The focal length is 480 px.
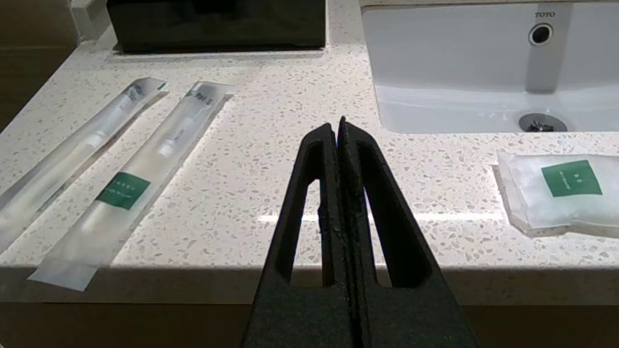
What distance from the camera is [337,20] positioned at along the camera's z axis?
542mm

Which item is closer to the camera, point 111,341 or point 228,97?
point 111,341

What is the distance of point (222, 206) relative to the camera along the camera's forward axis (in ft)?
1.030

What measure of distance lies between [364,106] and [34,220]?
26.3 cm

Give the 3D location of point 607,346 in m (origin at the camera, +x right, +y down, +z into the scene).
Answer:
(0.205, 0.119, 0.332)

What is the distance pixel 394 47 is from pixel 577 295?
16.58 inches

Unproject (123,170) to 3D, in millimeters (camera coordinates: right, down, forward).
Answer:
(-130, -3, 328)

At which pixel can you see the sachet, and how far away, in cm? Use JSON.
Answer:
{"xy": [585, 191], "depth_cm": 29.2}

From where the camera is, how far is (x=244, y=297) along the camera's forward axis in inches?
11.62

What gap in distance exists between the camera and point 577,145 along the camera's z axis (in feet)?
1.156

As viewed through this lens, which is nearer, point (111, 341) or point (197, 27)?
point (111, 341)

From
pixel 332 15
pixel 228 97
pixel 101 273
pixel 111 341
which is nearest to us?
pixel 101 273

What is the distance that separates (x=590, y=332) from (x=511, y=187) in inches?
4.37

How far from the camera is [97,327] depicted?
1.070ft

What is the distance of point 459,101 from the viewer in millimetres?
656

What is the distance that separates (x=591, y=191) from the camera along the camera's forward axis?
29.1 cm

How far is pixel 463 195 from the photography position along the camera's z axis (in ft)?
1.040

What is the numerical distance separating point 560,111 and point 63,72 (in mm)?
607
